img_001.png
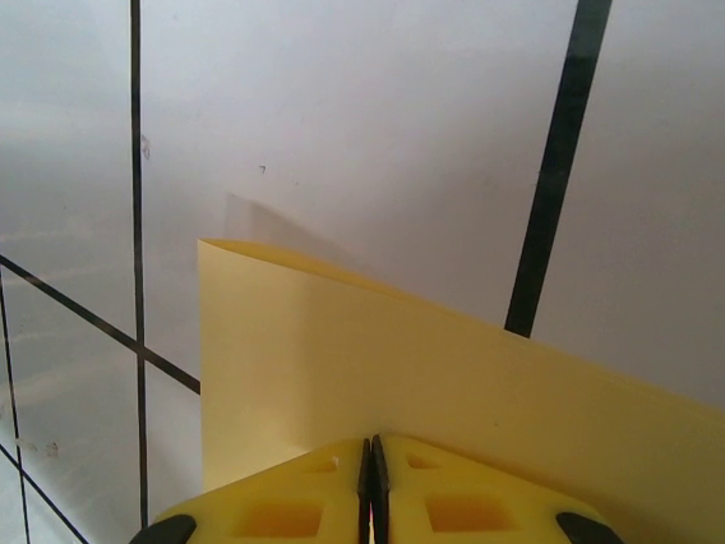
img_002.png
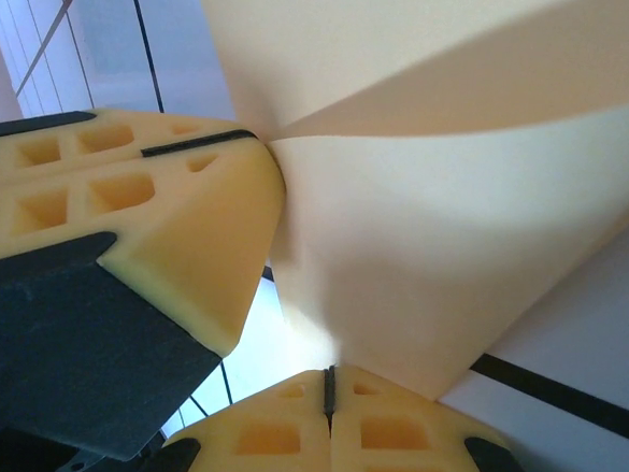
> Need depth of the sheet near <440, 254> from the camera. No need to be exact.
63 mm.
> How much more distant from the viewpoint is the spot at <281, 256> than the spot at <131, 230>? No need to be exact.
41 mm.
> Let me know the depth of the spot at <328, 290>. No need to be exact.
90 mm.
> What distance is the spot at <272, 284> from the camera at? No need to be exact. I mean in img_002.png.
111 mm.
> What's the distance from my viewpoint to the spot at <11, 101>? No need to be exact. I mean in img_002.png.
529 mm.
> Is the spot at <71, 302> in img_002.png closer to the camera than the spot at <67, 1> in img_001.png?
Yes.
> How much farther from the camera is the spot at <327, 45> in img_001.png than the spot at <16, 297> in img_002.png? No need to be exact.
30 mm.
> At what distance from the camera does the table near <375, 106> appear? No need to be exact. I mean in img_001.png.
81 mm.
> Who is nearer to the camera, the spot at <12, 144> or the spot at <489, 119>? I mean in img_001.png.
The spot at <489, 119>.
